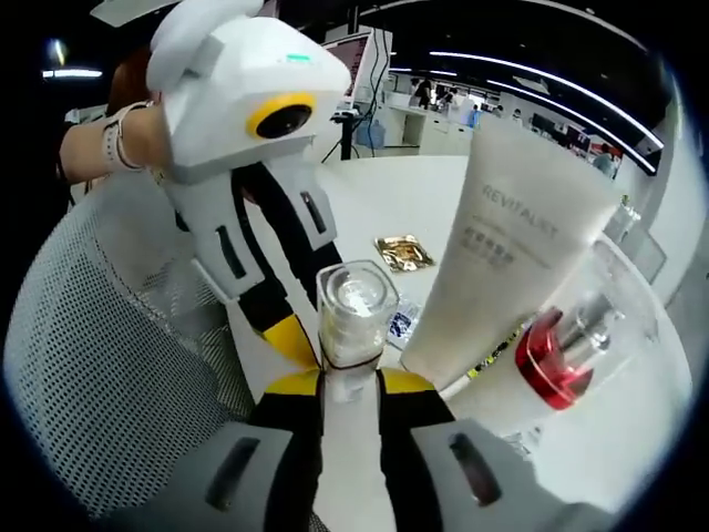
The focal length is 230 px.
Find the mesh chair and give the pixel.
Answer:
[100,366]

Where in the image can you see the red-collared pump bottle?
(559, 355)

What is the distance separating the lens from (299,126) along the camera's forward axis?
8.0 centimetres

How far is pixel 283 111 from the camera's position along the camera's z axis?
63mm

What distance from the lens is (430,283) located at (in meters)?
0.258

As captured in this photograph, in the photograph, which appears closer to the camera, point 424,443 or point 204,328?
point 424,443

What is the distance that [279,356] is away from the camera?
0.597ft

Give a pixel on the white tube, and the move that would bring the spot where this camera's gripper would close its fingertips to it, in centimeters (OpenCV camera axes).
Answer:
(504, 259), offset (4.3, -5.8, -5.6)

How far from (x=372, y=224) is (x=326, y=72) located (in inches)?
11.20

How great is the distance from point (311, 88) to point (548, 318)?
116 millimetres

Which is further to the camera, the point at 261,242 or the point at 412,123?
the point at 412,123

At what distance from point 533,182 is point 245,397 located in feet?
0.731

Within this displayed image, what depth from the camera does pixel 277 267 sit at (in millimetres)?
262

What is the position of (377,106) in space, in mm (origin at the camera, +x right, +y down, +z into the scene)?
(393, -2533, 3081)

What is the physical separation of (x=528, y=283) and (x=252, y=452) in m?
0.103

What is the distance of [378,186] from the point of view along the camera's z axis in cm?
44.9

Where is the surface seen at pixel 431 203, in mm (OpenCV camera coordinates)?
(150, -119, 414)

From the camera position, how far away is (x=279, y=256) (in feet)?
0.906

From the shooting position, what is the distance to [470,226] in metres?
0.080

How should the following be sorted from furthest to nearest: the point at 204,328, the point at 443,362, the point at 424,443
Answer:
the point at 204,328 → the point at 443,362 → the point at 424,443
